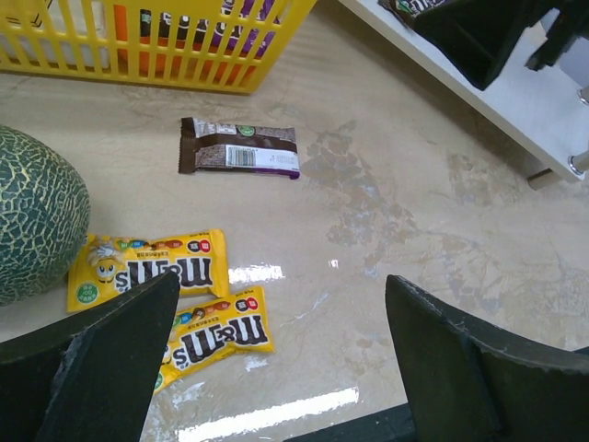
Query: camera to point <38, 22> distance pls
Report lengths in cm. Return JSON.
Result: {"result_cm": 27.8}
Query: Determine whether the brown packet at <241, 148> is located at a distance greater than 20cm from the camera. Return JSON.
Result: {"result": true}
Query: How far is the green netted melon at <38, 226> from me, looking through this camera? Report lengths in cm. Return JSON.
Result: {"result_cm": 20.8}
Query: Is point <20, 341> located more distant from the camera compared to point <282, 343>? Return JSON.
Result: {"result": false}
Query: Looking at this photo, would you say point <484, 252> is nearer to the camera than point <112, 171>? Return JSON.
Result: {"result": false}
